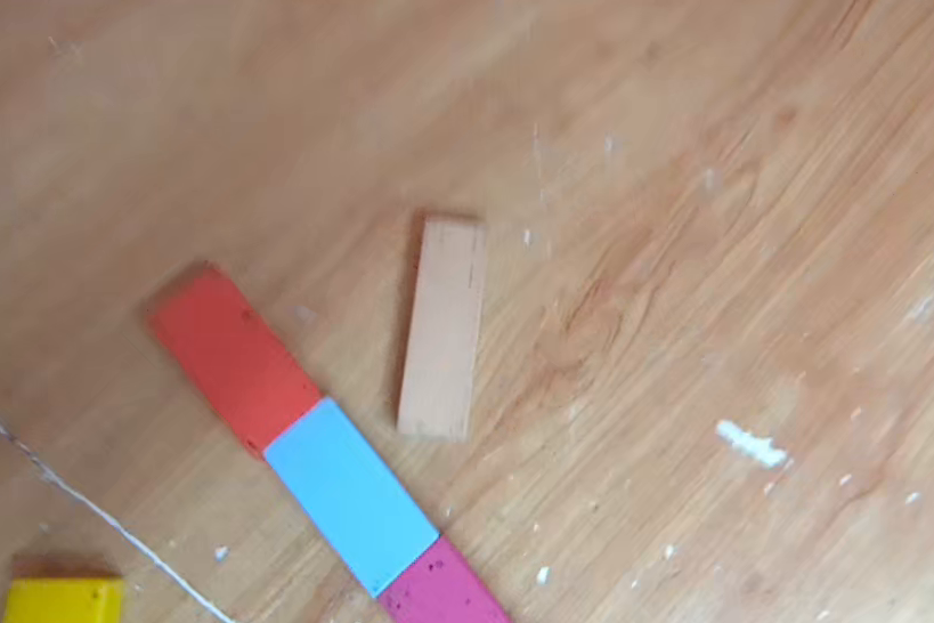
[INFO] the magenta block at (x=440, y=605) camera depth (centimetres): 25
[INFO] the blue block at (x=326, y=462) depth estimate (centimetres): 26
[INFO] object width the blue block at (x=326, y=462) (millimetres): 29
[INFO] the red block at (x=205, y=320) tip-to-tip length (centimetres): 6
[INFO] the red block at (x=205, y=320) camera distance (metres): 0.27
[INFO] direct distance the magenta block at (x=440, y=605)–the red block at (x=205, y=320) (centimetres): 12
